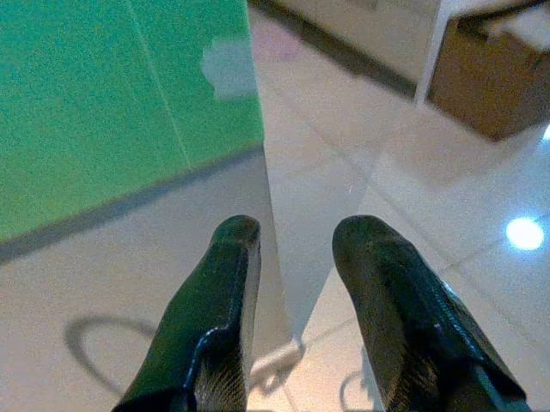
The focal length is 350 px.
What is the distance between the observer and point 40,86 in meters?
0.215

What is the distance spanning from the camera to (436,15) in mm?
1097

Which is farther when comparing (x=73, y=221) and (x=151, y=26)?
(x=73, y=221)

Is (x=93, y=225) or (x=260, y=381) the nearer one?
(x=93, y=225)

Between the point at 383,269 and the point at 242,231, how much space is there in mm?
37

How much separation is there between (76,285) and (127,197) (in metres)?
0.119

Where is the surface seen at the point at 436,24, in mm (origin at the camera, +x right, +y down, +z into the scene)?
(518, -579, 1111)

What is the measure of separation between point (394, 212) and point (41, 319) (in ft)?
2.902

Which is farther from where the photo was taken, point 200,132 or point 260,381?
point 260,381

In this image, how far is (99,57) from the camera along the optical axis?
22.0 cm

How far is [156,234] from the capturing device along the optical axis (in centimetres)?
35.2

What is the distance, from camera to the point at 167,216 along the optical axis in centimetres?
34.3

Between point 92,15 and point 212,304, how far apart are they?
0.700 feet

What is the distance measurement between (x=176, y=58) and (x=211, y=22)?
1.36 inches

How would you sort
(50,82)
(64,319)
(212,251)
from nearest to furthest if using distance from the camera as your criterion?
1. (212,251)
2. (50,82)
3. (64,319)

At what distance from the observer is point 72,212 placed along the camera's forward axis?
288mm

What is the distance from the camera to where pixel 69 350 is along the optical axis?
0.416 m

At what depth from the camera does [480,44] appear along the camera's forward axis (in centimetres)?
103.3

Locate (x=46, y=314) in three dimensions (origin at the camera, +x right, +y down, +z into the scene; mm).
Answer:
(-234, 112, 358)

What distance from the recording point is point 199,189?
0.338m

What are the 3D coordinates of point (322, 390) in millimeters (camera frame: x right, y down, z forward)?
(101, 399, 748)

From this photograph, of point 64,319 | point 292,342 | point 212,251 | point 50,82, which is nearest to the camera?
point 212,251

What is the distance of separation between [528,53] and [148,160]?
3.511 ft
